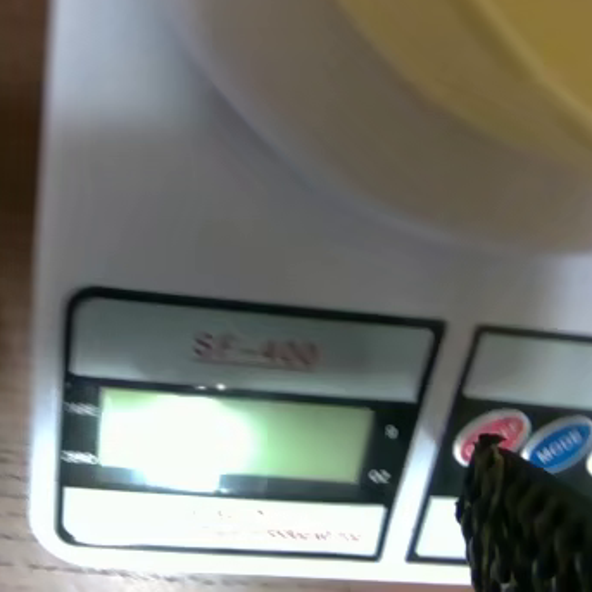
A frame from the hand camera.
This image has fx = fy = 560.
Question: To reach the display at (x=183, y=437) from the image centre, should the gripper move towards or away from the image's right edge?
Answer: away from

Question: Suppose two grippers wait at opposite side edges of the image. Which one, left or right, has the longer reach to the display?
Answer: right

